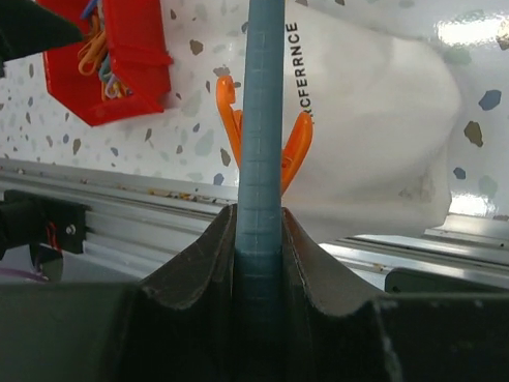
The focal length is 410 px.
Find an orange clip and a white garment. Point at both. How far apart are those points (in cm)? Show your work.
Orange clip: at (296, 150), depth ≈ 14.9 cm
White garment: at (381, 95), depth ≈ 29.4 cm
Gap across the image ≈ 8.6 cm
Depth gap = 29.4 - 14.9 = 14.5 cm
Total distance = √(gap across the image² + depth gap²) = √(8.6² + 14.5²) = 16.9 cm
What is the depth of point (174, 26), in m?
0.440
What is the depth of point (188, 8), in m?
0.427
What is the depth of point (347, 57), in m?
0.294
